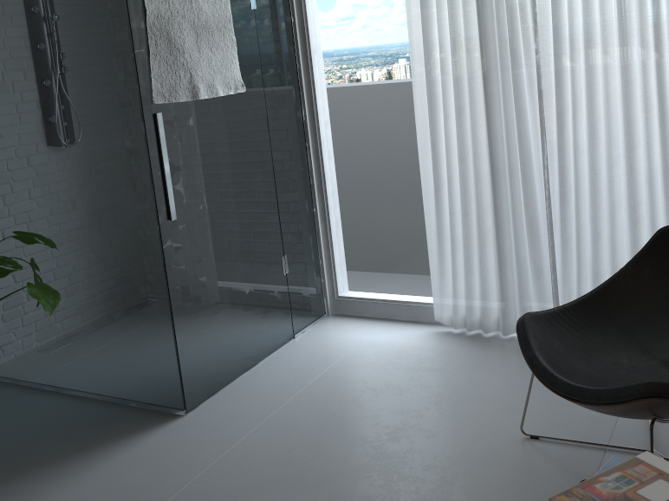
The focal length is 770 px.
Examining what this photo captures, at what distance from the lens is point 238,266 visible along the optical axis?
11.8 feet

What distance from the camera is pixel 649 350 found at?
267 cm

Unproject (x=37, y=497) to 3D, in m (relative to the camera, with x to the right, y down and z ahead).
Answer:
(-1.05, 0.86, 2.84)

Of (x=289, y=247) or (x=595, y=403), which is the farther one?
(x=289, y=247)

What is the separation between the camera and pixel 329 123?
4.03 meters

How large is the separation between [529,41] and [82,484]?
2.52 metres

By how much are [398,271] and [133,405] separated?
4.83 ft

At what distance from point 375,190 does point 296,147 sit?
0.47 metres

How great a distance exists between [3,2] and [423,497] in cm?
261

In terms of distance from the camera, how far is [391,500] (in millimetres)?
2572

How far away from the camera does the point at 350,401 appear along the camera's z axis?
3.28 meters

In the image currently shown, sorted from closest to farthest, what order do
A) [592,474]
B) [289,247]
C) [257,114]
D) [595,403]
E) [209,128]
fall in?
[595,403] → [592,474] → [209,128] → [257,114] → [289,247]

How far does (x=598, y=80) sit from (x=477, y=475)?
5.56ft

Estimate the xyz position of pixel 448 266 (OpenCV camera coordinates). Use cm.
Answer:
(56, 7, 380)

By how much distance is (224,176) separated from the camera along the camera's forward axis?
3.46 meters

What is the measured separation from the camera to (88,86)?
10.2 feet

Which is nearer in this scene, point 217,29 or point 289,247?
point 217,29

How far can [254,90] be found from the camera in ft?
11.9

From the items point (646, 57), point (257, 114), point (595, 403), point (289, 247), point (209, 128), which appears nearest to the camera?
point (595, 403)

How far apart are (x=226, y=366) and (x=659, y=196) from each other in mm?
2034

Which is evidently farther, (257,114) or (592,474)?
(257,114)

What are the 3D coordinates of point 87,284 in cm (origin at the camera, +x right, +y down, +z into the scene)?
(-108, 14, 342)

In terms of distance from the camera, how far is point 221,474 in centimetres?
284
